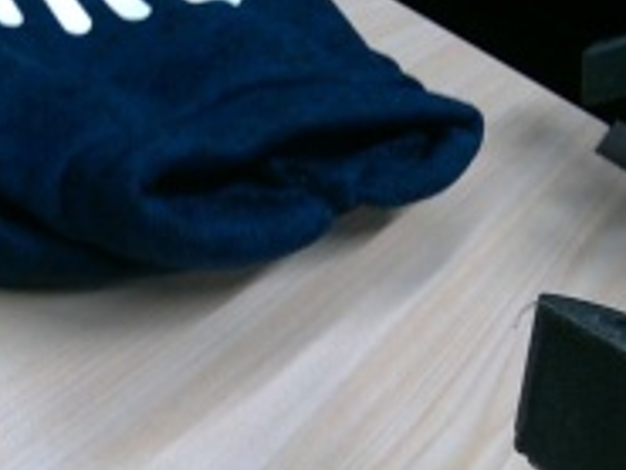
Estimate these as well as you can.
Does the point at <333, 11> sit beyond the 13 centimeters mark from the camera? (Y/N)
Y.
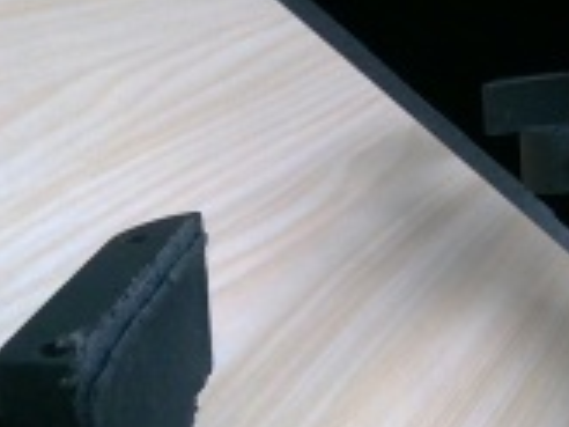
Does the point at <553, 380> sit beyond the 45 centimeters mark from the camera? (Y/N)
N.
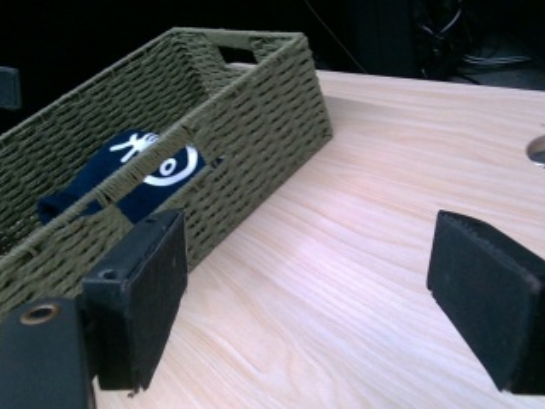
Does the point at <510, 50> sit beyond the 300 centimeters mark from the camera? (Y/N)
N.
